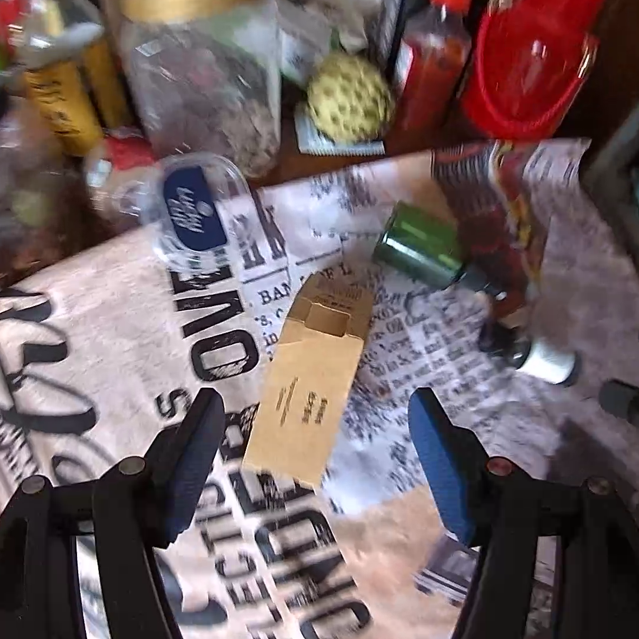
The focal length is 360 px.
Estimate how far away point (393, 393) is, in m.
0.20
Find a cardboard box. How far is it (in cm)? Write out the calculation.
Location: (323, 335)
Endpoints: (269, 366), (348, 390)
Size in pixels = √((348 − 269)² + (390 − 366)²) = 83 px
Physical size ≈ 3.8 cm
Depth = focal length × physical size ÷ size in pixels = 360 × 3.8 ÷ 83 = 16.5 cm
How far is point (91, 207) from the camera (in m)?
0.21
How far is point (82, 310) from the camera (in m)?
0.20
